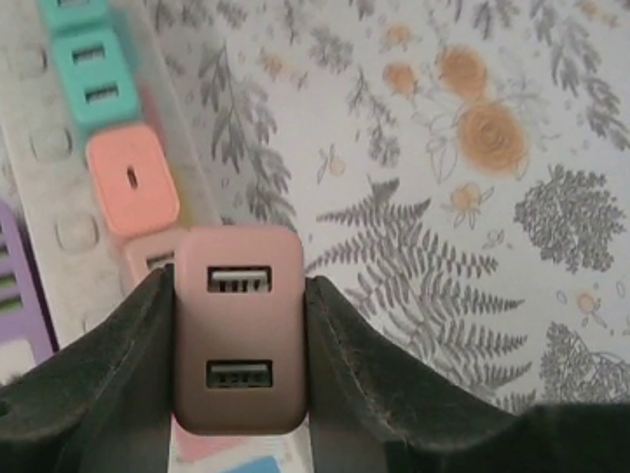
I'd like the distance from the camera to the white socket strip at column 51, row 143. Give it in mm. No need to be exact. 282 millimetres
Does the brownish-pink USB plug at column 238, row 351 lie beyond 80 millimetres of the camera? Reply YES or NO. YES
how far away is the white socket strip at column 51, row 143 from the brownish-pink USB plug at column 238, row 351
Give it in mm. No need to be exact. 194 millimetres
